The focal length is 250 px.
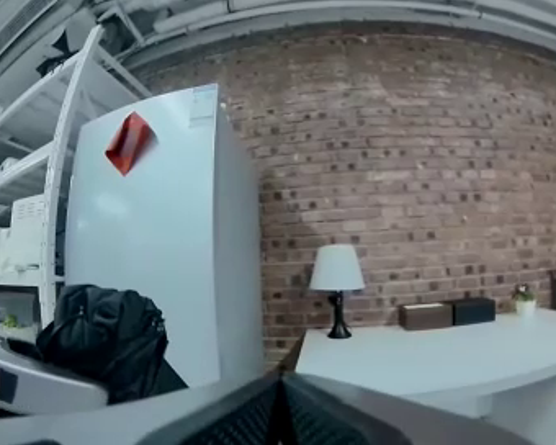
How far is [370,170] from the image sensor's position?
3.699 feet

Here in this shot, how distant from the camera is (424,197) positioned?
1064 mm

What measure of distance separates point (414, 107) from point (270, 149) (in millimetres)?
792

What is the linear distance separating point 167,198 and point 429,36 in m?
1.77

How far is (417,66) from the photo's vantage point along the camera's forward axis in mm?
1198

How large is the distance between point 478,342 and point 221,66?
6.108ft

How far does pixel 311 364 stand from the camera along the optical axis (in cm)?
63.1

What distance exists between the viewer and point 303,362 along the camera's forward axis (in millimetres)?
647

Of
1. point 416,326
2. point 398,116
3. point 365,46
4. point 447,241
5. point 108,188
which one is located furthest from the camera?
point 365,46

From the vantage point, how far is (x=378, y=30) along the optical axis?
1.29 metres

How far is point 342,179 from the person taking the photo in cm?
114.1

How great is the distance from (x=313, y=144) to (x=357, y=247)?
0.55 metres

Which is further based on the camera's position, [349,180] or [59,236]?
[349,180]

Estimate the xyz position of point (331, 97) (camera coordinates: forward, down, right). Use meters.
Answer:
(1.234, -0.666, 0.275)

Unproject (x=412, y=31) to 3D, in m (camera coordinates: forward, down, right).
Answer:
(1.252, -1.225, 0.830)

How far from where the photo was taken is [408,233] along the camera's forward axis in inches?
41.21

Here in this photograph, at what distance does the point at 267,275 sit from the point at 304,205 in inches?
14.61

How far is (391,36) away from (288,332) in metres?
1.79

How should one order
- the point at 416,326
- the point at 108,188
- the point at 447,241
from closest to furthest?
the point at 108,188
the point at 416,326
the point at 447,241

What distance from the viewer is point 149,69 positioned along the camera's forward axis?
4.975 ft

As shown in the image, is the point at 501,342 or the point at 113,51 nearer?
the point at 501,342

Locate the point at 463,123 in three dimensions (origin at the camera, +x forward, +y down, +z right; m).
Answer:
(1.096, -0.551, 0.977)

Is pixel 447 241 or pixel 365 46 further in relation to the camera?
pixel 365 46
